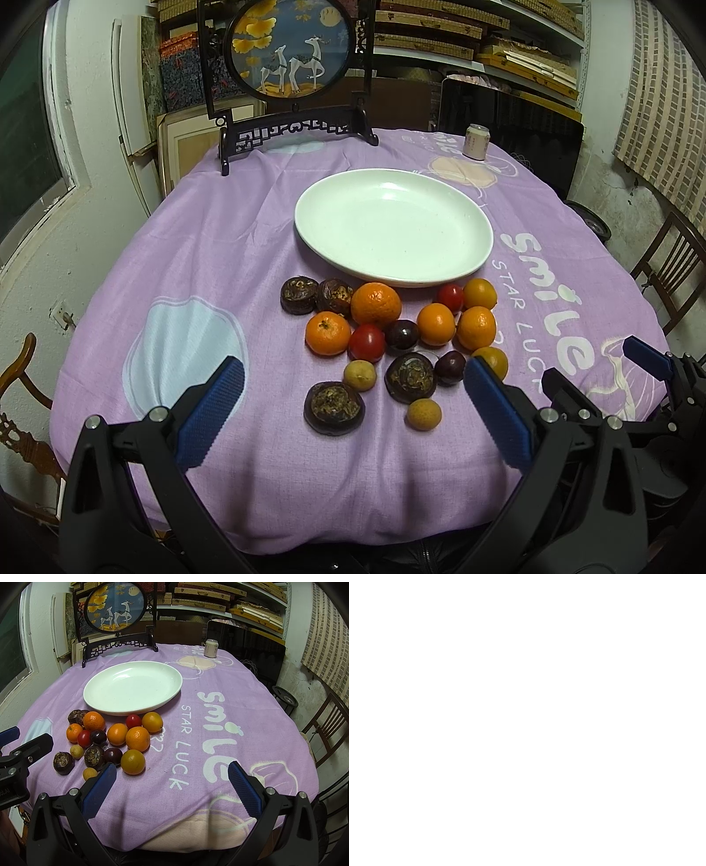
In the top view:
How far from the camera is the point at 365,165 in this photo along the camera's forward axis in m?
0.523

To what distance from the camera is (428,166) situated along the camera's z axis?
0.536m

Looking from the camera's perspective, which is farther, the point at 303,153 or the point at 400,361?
the point at 303,153

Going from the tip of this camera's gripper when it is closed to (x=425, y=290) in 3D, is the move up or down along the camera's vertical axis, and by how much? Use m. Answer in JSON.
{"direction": "up", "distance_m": 0.025}

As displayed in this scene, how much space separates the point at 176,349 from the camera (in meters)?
0.214

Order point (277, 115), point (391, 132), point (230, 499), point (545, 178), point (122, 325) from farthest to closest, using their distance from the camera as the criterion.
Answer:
point (545, 178) → point (391, 132) → point (277, 115) → point (122, 325) → point (230, 499)

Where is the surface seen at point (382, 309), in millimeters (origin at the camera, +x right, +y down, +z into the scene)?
(24, 25, 226)

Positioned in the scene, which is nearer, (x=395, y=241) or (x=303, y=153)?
(x=395, y=241)

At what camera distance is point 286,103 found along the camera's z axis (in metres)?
0.517

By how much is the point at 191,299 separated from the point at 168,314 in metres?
0.032

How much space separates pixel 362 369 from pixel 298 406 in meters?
0.058

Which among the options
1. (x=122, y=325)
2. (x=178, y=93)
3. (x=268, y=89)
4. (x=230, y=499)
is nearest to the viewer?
(x=230, y=499)

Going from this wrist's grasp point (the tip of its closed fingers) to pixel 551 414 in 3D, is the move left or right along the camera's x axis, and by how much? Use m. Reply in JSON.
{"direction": "right", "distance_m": 0.063}

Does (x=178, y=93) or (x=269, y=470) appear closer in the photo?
(x=269, y=470)

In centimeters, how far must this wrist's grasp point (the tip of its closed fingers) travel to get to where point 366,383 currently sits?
7.9

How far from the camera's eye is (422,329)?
229 millimetres

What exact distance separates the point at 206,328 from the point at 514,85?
1.773 m

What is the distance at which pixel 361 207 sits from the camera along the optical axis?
1.259 ft

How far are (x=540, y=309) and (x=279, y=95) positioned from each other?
640mm

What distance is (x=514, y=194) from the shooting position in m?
0.471

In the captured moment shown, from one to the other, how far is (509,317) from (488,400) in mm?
213

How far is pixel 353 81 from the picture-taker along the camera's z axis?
1.039 m

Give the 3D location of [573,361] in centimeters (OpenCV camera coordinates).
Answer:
(24.1, 8.8, 21.5)

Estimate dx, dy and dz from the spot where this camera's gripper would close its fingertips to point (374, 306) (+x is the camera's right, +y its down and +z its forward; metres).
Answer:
(0.018, -0.013, 0.095)

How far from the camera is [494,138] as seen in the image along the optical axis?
1.147 m

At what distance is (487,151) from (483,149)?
9.2 cm

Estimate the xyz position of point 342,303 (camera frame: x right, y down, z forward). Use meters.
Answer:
(-0.010, 0.021, 0.244)
